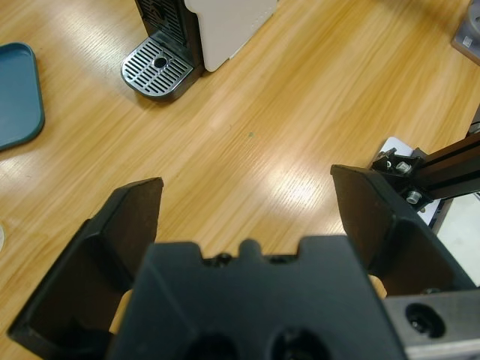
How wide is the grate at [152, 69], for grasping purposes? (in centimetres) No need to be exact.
~8 centimetres.
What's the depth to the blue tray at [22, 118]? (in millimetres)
~302 millimetres.
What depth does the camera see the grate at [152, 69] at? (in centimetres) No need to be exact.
~31 centimetres.
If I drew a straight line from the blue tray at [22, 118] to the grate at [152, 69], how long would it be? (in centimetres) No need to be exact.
~19 centimetres.
